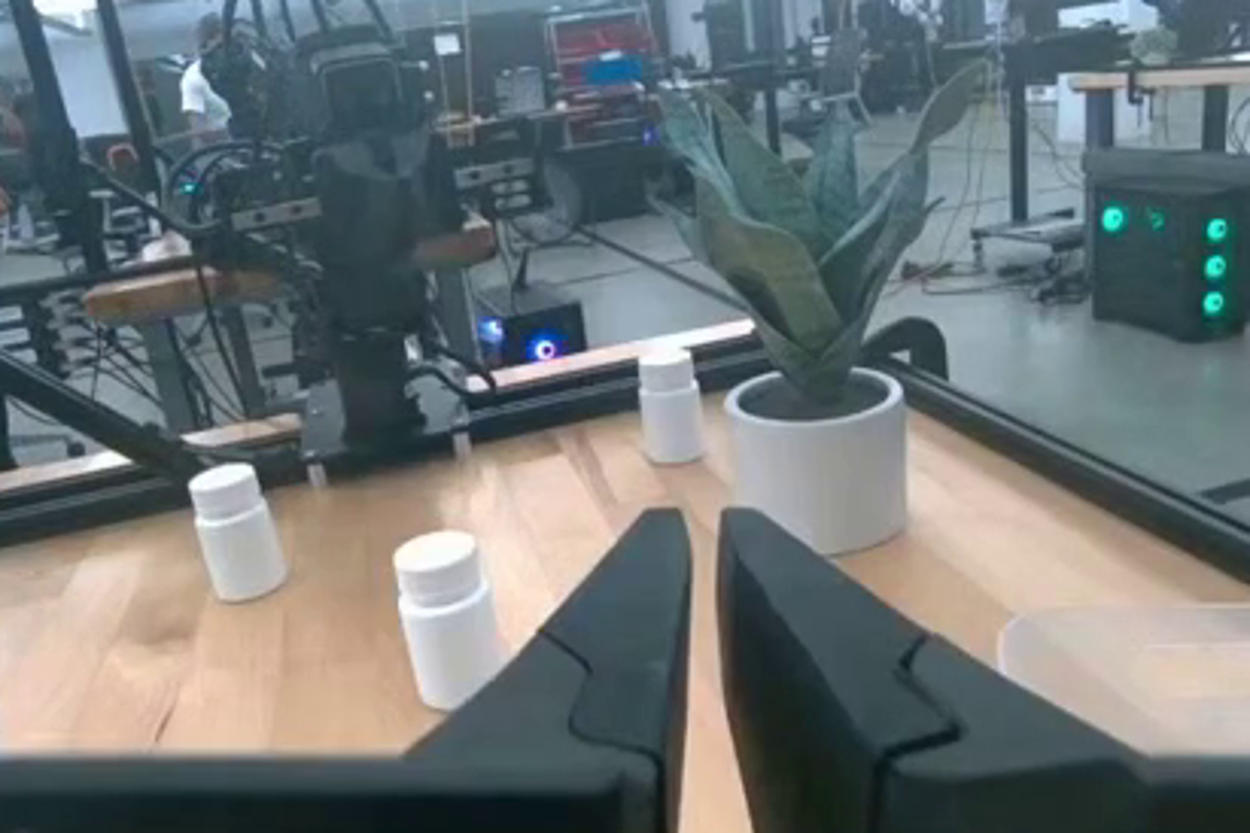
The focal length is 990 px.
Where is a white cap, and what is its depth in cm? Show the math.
Pixel: (439, 566)
Endpoints: (396, 577), (480, 560)
Size in pixels = sqrt((480 - 396)**2 + (577 - 560)**2) = 86 px
True size ~ 3.5 cm
Depth = focal length * true size / size in pixels = 990 * 3.5 / 86 = 40.3 cm
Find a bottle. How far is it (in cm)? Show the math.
Pixel: (235, 521)
Endpoints: (217, 466), (256, 597)
Size in pixels = sqrt((256 - 217)**2 + (597 - 466)**2) = 137 px
True size ~ 7.7 cm
Depth = focal length * true size / size in pixels = 990 * 7.7 / 137 = 55.6 cm
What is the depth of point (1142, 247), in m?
3.423
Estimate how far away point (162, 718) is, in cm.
45.2
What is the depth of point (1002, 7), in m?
4.241
